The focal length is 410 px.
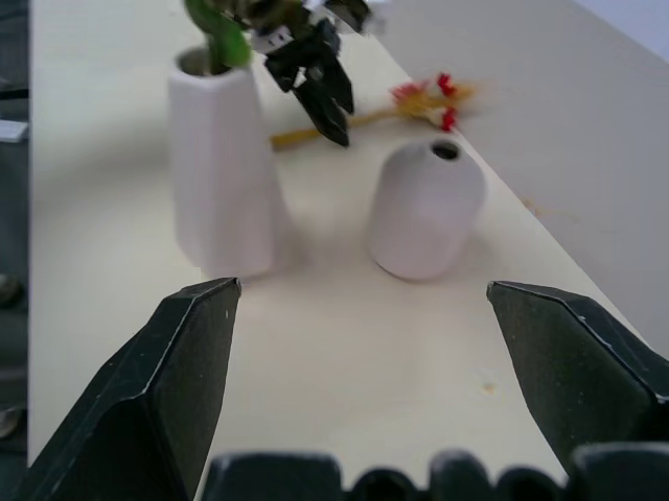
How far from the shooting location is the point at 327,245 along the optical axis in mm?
320

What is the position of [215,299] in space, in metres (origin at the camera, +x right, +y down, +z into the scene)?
(-0.023, 0.010, 0.083)

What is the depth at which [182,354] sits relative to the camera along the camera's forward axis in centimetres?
6.7

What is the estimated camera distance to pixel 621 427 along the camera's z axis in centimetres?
6.2

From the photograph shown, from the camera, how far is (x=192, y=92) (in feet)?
0.647

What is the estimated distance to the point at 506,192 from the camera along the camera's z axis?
38.1cm

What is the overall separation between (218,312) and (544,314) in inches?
2.56

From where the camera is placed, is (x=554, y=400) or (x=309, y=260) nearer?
(x=554, y=400)

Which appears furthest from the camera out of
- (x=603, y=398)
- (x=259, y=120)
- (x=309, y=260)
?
(x=309, y=260)

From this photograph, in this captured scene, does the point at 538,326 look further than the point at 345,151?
No

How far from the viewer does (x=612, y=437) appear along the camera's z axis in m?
0.063

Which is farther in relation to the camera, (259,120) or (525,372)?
(259,120)

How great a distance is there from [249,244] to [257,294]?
0.039 m

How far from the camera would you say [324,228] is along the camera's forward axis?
0.330m

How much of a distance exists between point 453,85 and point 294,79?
22.2 centimetres

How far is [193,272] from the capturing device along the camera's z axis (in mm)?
292

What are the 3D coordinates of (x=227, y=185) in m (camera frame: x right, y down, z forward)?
(-0.058, -0.037, 0.234)

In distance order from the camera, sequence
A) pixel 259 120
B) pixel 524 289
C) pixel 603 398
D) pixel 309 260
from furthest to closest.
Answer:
pixel 309 260 → pixel 259 120 → pixel 524 289 → pixel 603 398

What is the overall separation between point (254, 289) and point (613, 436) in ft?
0.806

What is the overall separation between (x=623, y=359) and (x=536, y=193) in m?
0.359

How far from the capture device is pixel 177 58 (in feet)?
0.673

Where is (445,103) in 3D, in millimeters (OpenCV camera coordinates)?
(122, -154, 432)

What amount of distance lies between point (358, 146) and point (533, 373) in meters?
0.338
